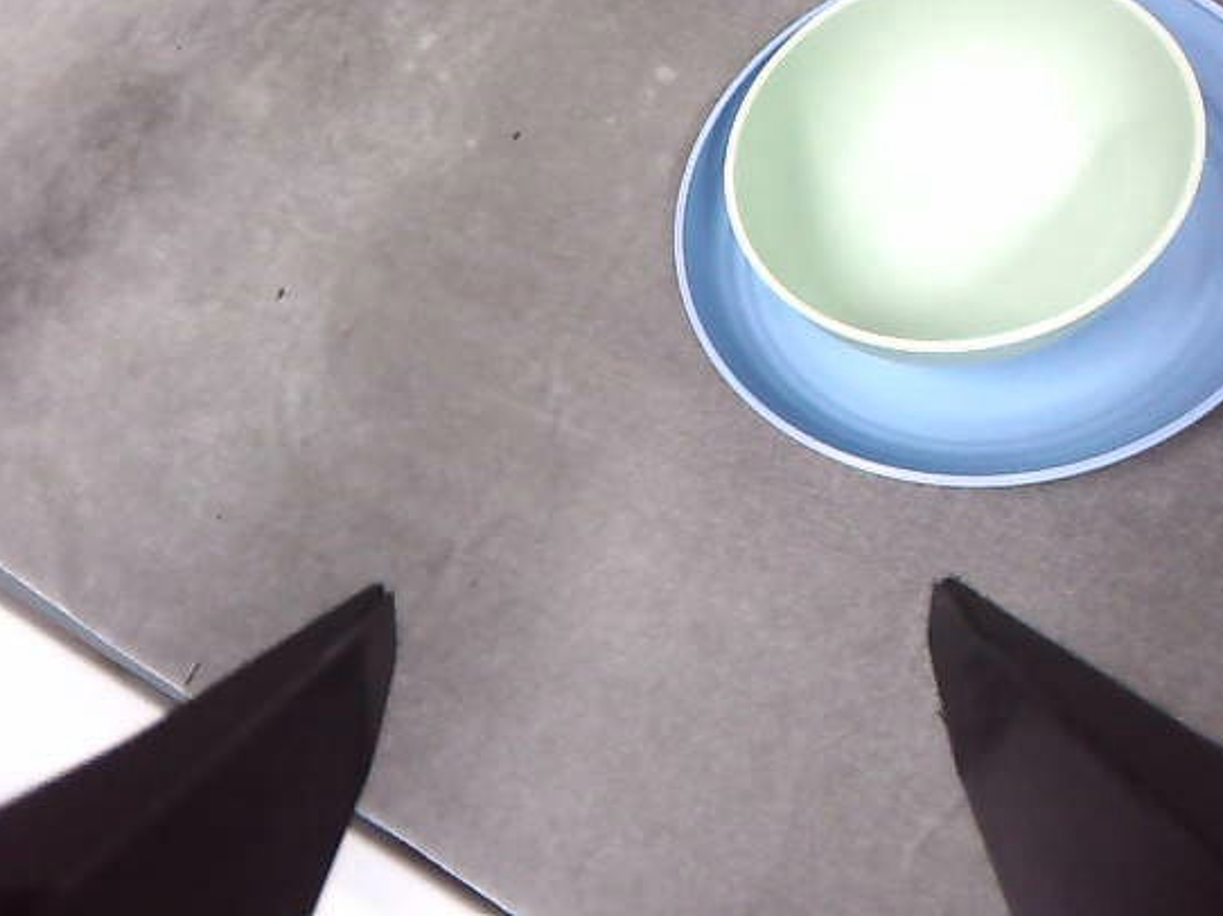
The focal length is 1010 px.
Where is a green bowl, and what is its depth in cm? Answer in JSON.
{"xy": [966, 154], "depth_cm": 36.4}
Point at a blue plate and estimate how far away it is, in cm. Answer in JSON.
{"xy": [1111, 386], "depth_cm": 31.5}
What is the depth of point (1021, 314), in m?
0.34
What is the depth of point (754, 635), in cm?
32.2
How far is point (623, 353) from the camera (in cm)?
37.8
